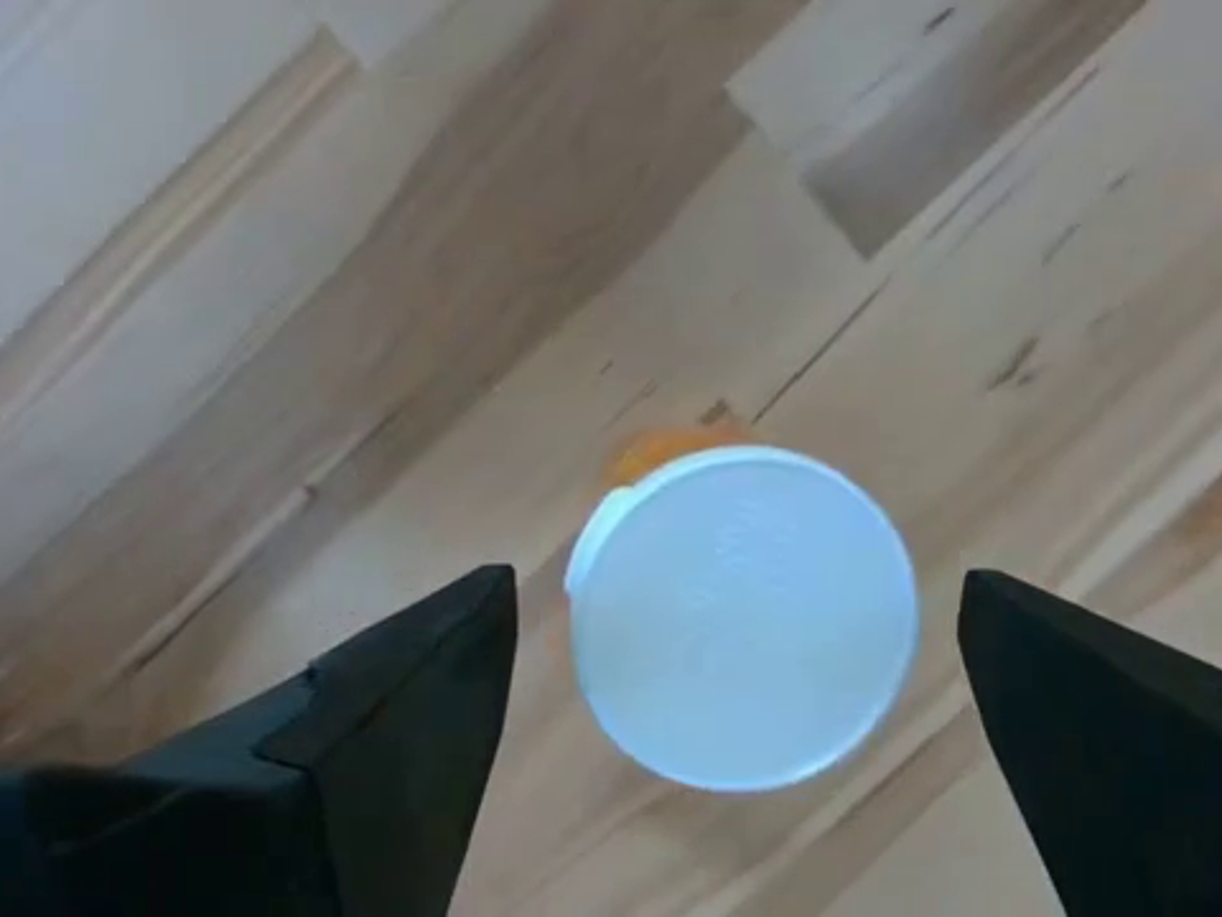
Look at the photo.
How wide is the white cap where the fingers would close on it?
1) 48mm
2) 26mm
1
